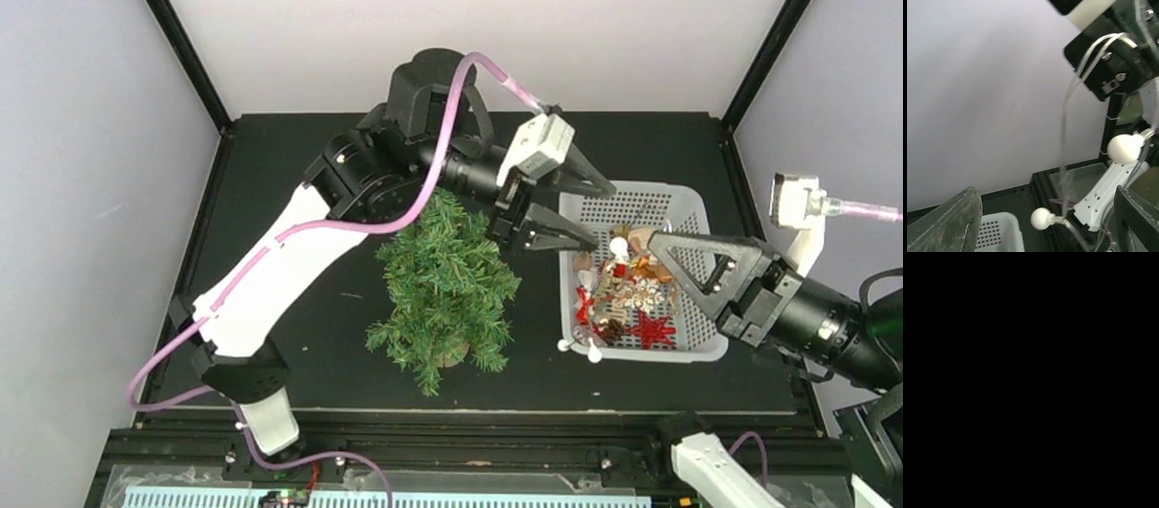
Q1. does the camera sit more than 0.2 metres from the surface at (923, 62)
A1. yep

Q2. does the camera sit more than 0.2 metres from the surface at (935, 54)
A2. yep

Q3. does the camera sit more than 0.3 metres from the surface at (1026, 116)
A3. yep

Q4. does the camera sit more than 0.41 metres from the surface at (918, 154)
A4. yep

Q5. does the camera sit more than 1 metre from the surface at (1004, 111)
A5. nope

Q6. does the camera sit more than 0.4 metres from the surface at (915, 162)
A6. yep

